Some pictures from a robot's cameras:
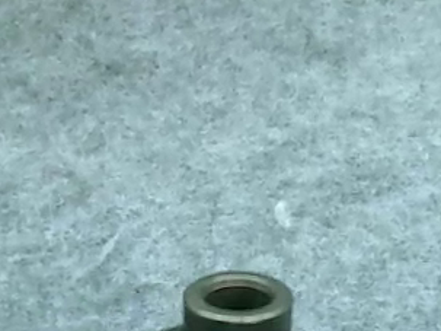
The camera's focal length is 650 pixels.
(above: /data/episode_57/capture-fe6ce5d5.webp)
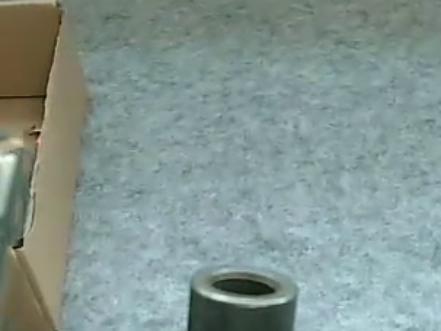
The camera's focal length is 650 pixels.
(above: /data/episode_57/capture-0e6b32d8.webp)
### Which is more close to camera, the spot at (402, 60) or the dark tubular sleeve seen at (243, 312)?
The dark tubular sleeve seen at (243, 312)

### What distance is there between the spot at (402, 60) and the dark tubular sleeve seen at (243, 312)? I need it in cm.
28.3 cm

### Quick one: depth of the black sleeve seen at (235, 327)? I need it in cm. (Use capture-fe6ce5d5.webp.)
10.2 cm

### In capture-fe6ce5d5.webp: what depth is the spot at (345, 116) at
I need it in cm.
21.5 cm

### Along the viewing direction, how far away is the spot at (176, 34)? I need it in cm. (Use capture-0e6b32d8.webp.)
38.8 cm

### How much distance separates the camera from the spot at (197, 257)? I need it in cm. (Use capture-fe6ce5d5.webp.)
19.9 cm

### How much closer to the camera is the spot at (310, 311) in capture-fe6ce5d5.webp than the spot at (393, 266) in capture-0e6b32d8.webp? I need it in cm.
6.7 cm

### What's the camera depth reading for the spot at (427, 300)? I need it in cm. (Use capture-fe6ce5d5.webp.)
18.6 cm

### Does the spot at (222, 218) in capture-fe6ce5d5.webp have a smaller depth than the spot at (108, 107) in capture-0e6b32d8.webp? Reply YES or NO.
YES

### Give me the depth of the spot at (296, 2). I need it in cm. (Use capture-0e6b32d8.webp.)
40.6 cm

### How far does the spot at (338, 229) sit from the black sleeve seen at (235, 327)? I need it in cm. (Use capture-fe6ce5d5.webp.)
10.3 cm

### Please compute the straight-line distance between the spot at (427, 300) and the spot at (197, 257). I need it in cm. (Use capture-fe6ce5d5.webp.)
7.0 cm

